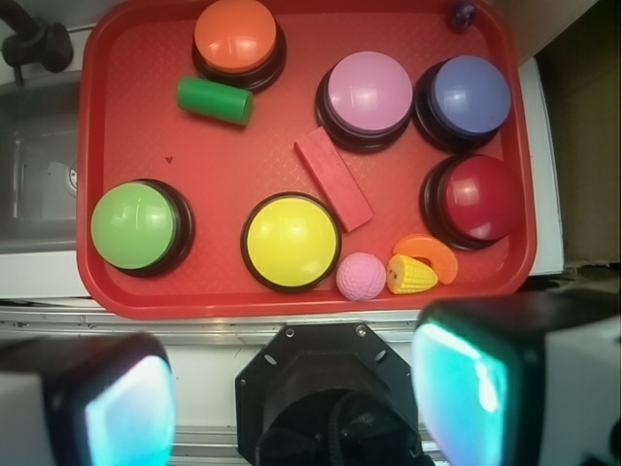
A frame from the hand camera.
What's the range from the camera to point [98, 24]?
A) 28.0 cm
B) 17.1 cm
A
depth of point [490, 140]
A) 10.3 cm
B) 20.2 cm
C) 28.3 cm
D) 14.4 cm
C
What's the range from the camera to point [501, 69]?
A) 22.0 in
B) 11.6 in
B
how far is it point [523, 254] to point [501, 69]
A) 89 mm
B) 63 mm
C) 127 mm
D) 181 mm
D
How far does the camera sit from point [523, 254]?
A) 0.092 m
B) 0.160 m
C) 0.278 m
C
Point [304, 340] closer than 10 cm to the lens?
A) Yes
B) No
B
